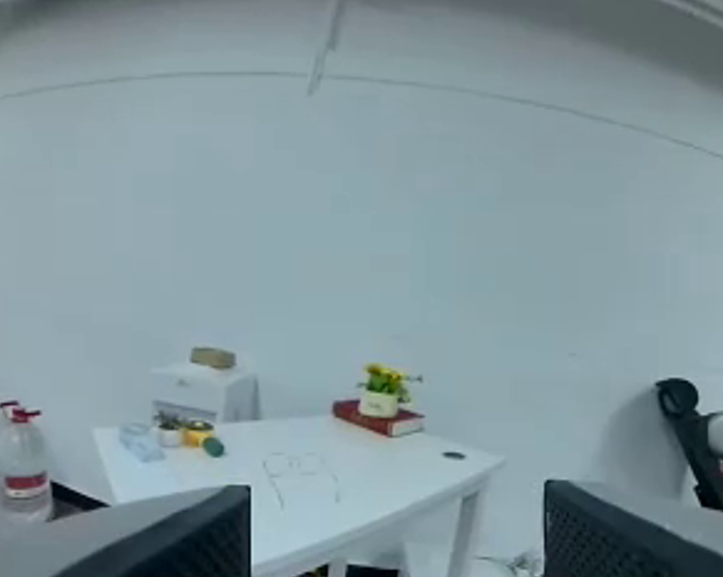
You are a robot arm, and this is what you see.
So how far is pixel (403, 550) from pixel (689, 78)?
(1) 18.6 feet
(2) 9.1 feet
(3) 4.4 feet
(2) 9.1 feet
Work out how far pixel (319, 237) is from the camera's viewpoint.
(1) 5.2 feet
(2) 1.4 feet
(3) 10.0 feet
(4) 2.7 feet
(1) 5.2 feet
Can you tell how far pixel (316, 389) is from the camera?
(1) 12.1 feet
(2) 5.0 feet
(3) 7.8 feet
(2) 5.0 feet
